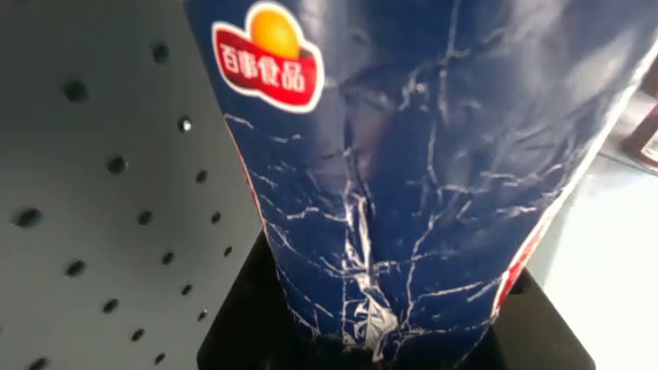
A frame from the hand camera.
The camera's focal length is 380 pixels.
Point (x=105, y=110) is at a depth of 10.1 cm.
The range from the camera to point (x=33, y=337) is 11.1 cm.
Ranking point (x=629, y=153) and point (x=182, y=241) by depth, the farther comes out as point (x=629, y=153).
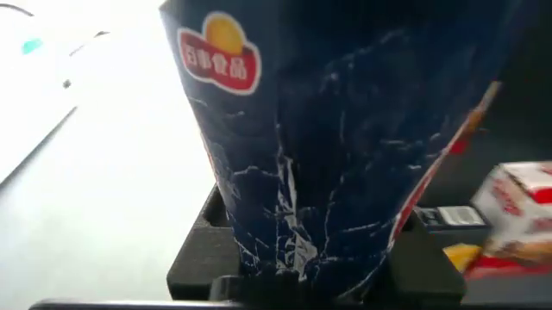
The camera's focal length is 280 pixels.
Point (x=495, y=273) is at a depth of 31.0 cm.
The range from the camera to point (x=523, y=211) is 24.7 cm.
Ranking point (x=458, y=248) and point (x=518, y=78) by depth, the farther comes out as point (x=518, y=78).
